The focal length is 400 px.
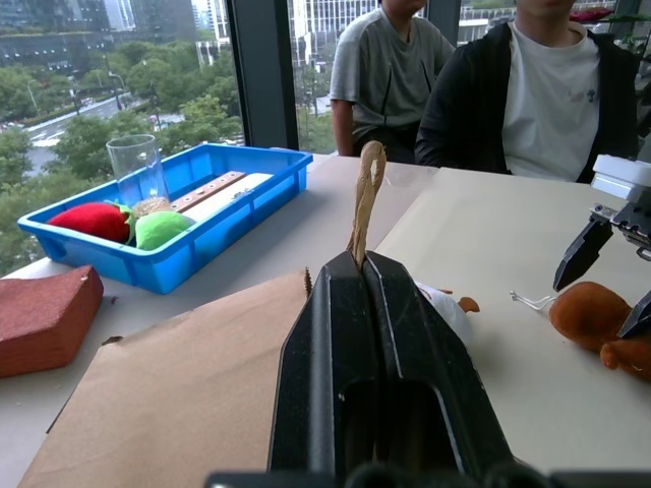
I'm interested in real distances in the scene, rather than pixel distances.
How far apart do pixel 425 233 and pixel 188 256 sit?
287mm

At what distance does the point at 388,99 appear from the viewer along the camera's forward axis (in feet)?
4.45

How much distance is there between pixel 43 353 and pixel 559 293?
1.524ft

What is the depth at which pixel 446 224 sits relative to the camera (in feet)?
1.74

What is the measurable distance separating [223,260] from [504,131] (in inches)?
29.33

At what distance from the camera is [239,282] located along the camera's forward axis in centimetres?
44.1

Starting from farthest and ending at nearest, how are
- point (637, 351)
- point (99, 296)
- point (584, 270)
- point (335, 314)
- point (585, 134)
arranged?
1. point (585, 134)
2. point (99, 296)
3. point (584, 270)
4. point (637, 351)
5. point (335, 314)

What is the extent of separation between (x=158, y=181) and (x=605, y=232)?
0.50m

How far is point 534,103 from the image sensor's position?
0.89m

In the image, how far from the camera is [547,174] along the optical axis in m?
0.92

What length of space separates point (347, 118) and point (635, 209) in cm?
111.4

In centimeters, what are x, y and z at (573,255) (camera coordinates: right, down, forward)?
(20.8, 0.8, 33.2)

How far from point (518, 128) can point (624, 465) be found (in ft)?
2.69

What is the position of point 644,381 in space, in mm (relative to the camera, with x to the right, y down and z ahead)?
(238, 101, 294)

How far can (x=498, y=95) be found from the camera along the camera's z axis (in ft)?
2.97

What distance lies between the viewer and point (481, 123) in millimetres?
925

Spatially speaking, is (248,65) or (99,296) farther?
(248,65)

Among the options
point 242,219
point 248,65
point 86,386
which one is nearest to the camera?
point 86,386

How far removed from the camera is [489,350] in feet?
1.09

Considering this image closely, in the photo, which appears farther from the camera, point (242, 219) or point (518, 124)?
point (518, 124)

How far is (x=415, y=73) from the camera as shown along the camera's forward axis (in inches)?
53.48

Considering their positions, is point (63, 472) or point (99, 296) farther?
point (99, 296)

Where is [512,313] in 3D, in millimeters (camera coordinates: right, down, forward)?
(172, 62, 366)
